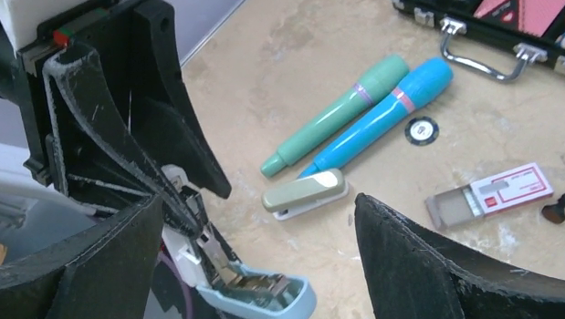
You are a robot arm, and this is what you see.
the point at (244,301) range from camera:
233mm
estimated 3D distance, the point at (1,4) to the point at (244,301):
189mm
distance from camera to the point at (227,11):
786mm
